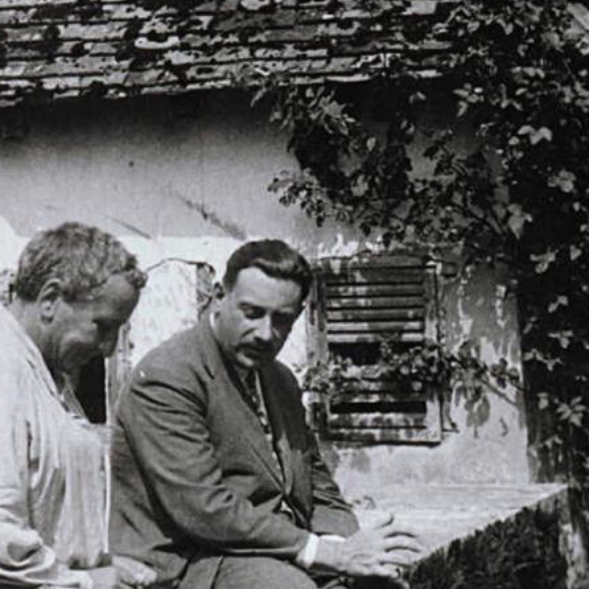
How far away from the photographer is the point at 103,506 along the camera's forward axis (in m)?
4.27

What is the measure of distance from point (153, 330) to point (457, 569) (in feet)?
12.1

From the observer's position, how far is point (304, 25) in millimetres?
9217

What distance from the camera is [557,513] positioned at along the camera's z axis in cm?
847

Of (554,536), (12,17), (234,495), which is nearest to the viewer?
(234,495)

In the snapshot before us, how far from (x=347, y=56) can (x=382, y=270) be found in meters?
1.20

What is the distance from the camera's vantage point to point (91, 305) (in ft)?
13.5

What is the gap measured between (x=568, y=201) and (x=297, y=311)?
13.5ft

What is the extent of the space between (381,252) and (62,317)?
525 centimetres

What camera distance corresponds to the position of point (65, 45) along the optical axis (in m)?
9.72

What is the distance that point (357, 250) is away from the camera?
929cm

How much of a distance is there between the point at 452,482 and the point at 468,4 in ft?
8.58

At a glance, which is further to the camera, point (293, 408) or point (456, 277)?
point (456, 277)

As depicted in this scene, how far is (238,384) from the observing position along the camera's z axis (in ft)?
16.5

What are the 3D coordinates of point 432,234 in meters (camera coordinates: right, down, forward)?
(0.74, -0.32, 8.97)

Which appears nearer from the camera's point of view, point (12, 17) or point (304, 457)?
point (304, 457)

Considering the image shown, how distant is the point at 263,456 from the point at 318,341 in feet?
14.4

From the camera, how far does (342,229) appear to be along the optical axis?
30.5 ft

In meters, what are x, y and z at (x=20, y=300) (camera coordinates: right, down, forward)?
(-0.68, 0.01, 4.11)

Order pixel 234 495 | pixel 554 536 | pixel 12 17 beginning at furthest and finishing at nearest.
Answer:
pixel 12 17
pixel 554 536
pixel 234 495

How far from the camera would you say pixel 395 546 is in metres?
4.76

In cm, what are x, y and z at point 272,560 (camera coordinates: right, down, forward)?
(-6, 75, 474)

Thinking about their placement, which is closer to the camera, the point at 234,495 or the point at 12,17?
the point at 234,495
